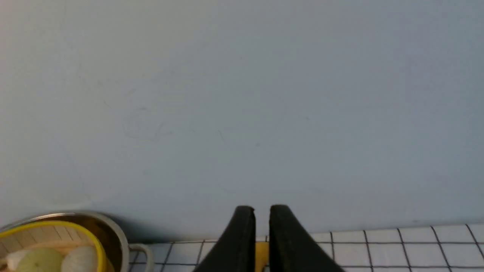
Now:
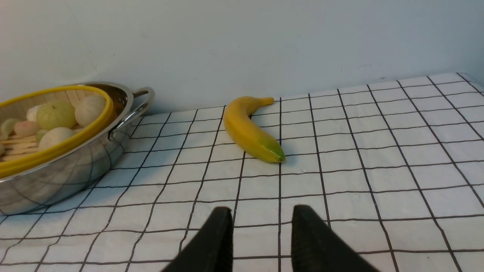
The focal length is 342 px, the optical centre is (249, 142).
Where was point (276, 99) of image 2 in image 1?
hidden
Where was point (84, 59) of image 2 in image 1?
[76, 190]
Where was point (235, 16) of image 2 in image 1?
[253, 163]
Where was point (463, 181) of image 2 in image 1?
out of view
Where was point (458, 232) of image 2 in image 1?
out of view
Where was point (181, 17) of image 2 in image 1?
[190, 160]
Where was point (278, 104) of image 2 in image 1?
hidden
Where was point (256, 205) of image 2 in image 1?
out of view
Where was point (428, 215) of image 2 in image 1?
out of view
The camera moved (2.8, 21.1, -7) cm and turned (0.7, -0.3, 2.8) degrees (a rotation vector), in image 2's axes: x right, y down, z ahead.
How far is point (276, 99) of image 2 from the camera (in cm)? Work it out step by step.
Same point in image 1: hidden, so can't triangulate
Depth: about 56.6 cm
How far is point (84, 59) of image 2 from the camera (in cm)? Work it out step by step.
Same point in image 1: (76, 190)
Lens distortion: small
Corrected for the turn = (76, 190) rotated by (-0.7, 0.3, -2.8) degrees = (81, 202)
Parallax in y = 202 - 59 = 143 px
Pixels from centre = 202 - 142 = 60 px
Depth = (focal length * move down - pixels from centre * move ahead) / parallax = (342 * 21.1 - 60 * (-7)) / 143 = (7216.2 - (-420)) / 143 = 7636.2 / 143 = 53.4 cm
